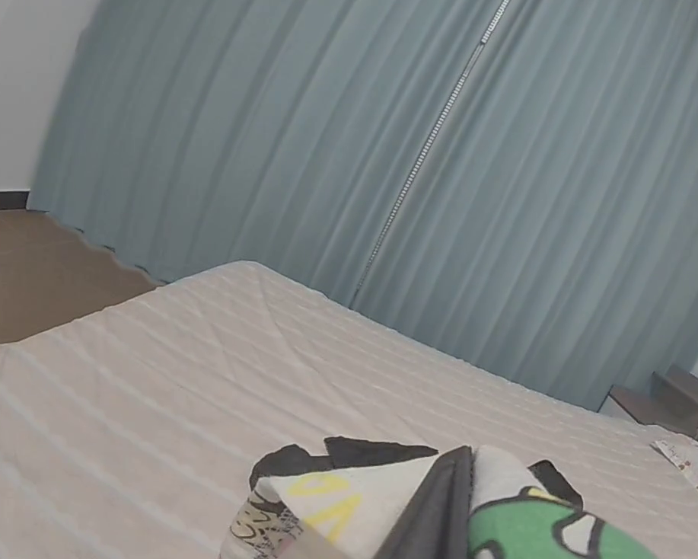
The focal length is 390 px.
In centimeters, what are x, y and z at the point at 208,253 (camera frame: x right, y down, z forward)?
(-58.2, -10.2, 166.4)

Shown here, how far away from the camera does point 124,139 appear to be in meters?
1.649

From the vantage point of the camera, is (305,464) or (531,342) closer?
(305,464)

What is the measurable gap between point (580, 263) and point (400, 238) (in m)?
0.749

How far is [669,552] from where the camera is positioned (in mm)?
534

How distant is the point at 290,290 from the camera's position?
124.8 centimetres

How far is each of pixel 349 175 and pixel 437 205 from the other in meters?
0.354

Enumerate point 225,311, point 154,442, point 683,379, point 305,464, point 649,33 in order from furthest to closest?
1. point 683,379
2. point 649,33
3. point 225,311
4. point 305,464
5. point 154,442

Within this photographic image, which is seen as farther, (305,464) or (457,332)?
(457,332)

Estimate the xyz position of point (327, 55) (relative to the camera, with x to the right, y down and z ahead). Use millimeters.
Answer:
(-122, -854, 1421)

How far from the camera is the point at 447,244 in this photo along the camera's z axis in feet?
4.887

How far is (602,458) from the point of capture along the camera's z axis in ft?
2.903

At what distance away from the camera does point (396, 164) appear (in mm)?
1457

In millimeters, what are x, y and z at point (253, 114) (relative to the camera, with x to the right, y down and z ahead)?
(-402, -634, 1521)

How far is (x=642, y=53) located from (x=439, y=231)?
3.868ft

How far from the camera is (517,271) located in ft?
4.802

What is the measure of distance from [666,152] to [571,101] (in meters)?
0.499

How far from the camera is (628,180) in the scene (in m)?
1.305

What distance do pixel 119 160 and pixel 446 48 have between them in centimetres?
146.6

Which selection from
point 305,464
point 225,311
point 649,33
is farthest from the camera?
point 649,33

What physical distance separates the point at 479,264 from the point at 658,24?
135.2 centimetres

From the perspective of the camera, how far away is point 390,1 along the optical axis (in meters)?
1.333
